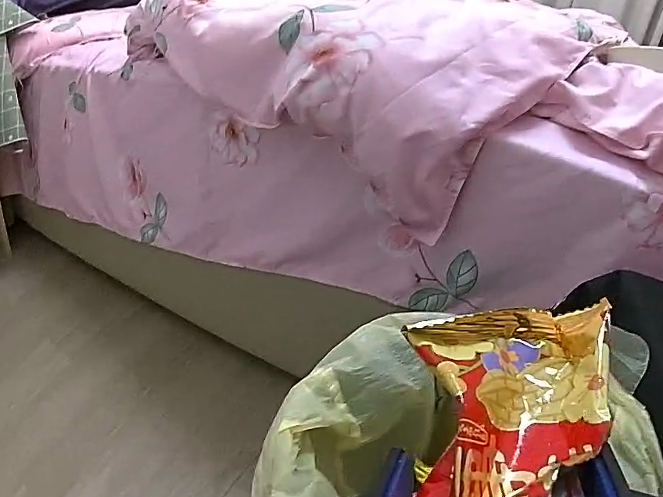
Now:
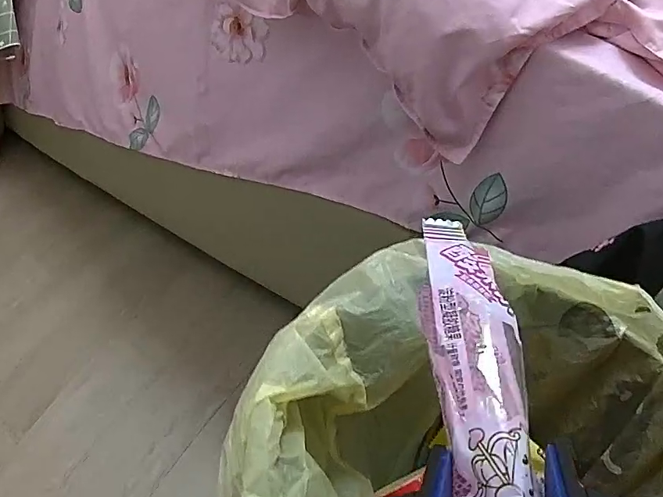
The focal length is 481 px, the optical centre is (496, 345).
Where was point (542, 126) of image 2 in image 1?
[500, 206]
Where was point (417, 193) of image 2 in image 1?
[401, 273]
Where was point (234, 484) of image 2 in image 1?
[265, 493]
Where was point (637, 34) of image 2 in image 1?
[574, 111]
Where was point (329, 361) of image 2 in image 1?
[330, 405]
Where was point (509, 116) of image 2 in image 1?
[471, 199]
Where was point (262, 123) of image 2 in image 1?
[261, 218]
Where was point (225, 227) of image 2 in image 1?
[234, 313]
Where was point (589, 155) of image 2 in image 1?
[542, 226]
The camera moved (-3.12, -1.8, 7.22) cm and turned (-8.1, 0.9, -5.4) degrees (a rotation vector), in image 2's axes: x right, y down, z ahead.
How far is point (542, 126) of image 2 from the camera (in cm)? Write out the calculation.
Match in image 1: (500, 206)
Lens distortion: too large to triangulate
Depth ~ 44.8 cm
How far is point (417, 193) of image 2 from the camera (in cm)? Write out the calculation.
Match in image 1: (401, 273)
Lens distortion: too large to triangulate
Depth ~ 53.9 cm
